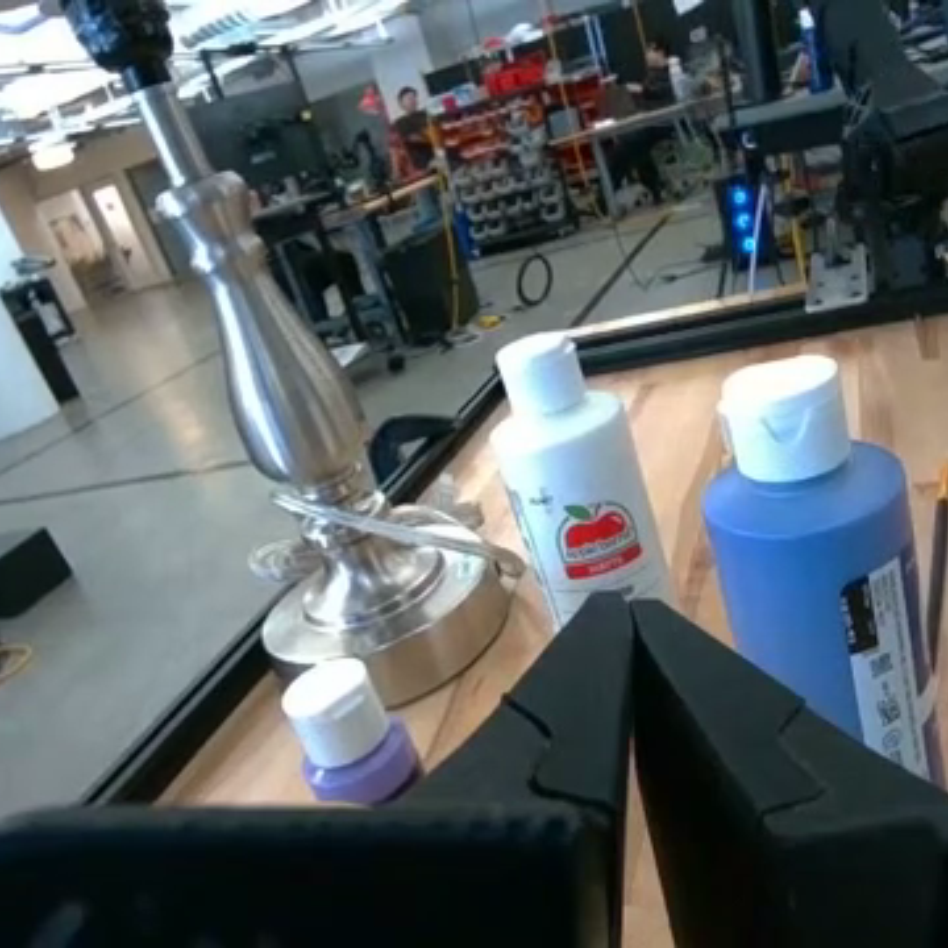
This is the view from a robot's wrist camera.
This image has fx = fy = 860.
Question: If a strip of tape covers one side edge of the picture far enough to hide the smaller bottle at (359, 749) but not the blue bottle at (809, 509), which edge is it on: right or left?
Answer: left

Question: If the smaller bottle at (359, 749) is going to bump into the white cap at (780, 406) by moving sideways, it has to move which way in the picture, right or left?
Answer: right

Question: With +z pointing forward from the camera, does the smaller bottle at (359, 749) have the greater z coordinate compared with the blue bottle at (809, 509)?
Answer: yes

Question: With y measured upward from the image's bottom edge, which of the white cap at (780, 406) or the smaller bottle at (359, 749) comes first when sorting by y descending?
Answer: the white cap

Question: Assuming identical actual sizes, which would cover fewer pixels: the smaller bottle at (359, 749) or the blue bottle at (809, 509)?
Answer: the smaller bottle

